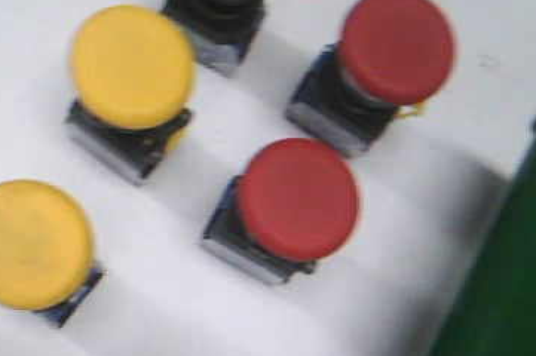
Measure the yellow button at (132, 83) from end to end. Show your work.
Physical size ≈ 3.7 cm
Edges: (132, 6), (132, 128)
Apparent size = 128 − 6 = 122 px
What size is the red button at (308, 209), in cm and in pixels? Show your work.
Physical size ≈ 3.7 cm
Edges: (256, 157), (342, 243)
Apparent size = √((342 − 256)² + (243 − 157)²) = 122 px
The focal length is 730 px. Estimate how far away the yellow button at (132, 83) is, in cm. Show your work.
Distance = focal length × physical size / apparent size = 730 × 3.7 / 122 = 22.1 cm
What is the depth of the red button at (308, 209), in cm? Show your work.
Distance = focal length × physical size / apparent size = 730 × 3.7 / 122 = 22.1 cm
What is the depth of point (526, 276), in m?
0.232
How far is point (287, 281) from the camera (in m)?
0.274
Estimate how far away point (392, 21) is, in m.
0.232
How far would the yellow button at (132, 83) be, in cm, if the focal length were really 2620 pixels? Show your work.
Distance = focal length × physical size / apparent size = 2620 × 3.7 / 122 = 79.5 cm
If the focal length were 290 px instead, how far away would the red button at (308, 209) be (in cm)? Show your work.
Distance = focal length × physical size / apparent size = 290 × 3.7 / 122 = 8.8 cm
